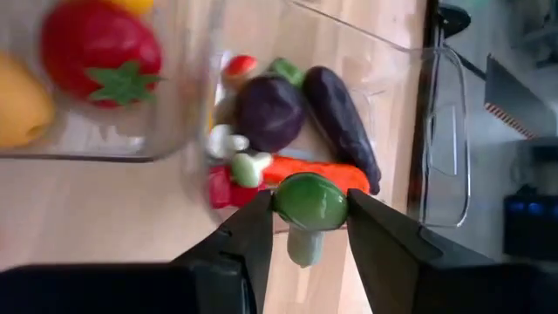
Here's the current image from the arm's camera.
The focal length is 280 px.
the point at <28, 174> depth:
19 centimetres.
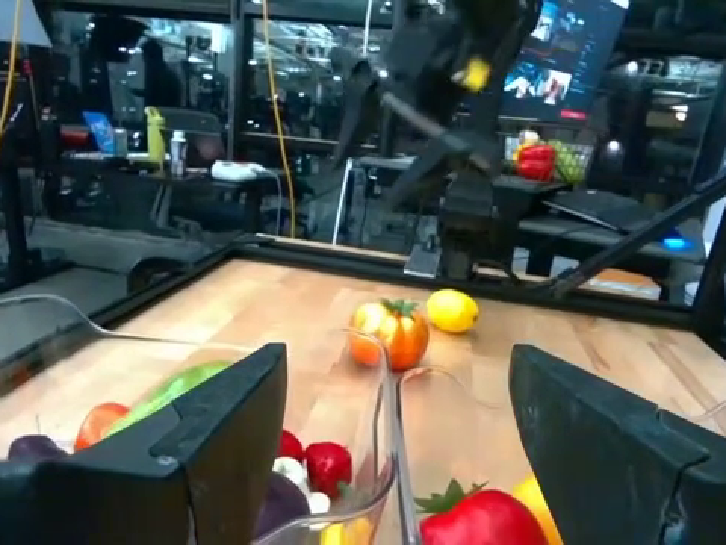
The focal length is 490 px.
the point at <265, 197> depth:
245 centimetres.
